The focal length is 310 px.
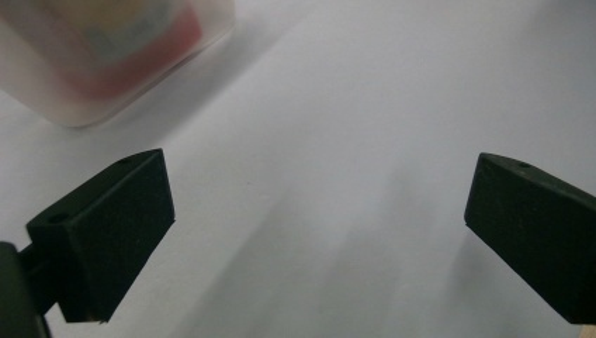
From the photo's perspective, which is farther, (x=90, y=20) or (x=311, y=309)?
(x=90, y=20)

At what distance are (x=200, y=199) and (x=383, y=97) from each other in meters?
0.107

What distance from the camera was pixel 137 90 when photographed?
0.575 feet

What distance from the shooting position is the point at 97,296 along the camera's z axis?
0.062 metres

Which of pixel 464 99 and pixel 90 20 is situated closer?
pixel 90 20

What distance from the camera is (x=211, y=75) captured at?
0.184 metres

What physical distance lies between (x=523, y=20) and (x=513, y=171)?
0.536 feet

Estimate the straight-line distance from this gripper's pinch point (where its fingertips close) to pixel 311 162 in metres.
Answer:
0.036

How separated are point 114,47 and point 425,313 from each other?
0.600 feet

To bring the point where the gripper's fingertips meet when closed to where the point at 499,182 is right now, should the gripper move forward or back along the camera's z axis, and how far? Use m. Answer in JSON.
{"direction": "back", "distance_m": 0.035}

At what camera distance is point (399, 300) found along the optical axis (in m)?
0.114

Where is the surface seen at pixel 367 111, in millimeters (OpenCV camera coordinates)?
(36, -30, 159)

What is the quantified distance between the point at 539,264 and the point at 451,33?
0.519 feet

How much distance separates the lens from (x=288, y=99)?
0.168m

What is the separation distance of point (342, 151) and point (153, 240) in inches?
3.71

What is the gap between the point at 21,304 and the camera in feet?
0.154

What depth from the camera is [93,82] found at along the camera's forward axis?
0.508 ft

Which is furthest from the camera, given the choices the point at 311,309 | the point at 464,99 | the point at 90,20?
the point at 464,99

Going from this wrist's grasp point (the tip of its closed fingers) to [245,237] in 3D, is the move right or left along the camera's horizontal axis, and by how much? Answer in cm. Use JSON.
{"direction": "left", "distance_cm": 3.3}

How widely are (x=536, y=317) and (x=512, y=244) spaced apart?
2.14 inches

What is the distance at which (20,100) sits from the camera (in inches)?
5.95

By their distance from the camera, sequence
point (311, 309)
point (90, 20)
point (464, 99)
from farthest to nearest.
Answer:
point (464, 99), point (90, 20), point (311, 309)

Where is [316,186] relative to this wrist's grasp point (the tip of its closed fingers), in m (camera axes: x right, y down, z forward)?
(-0.001, 0.006, 0.029)

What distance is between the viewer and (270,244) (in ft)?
0.425

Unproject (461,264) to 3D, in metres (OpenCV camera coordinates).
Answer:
(0.063, 0.037, 0.118)

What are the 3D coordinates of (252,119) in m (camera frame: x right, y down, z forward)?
(-0.025, -0.027, 0.164)

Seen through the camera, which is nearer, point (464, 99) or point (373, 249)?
point (373, 249)
